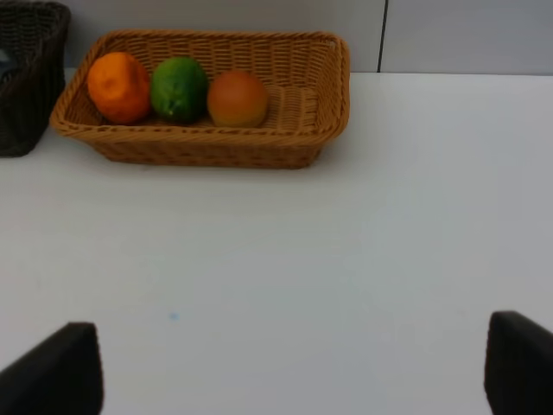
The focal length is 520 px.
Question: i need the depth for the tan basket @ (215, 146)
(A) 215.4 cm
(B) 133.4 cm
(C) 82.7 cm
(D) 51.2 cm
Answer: (D)

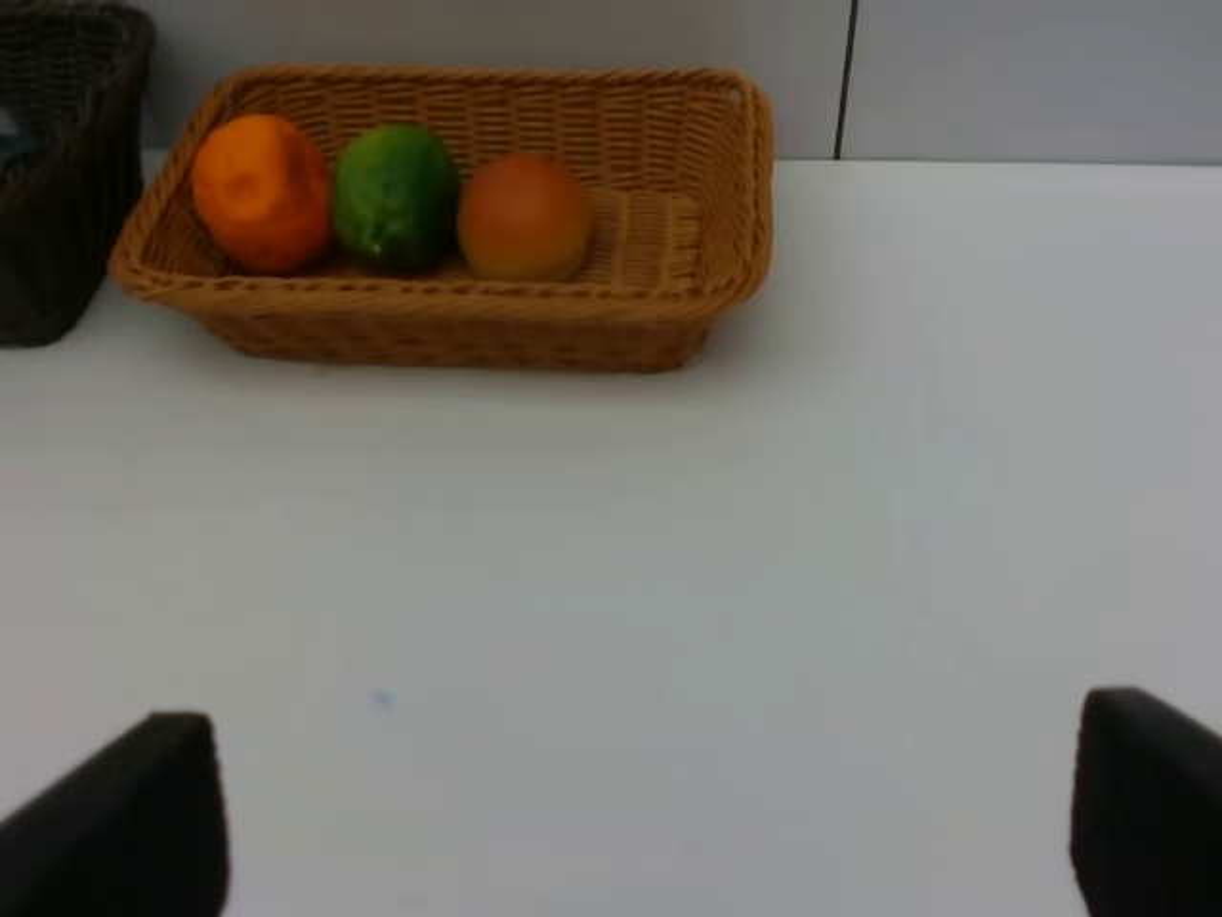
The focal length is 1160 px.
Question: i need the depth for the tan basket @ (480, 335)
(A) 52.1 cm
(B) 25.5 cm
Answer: (A)

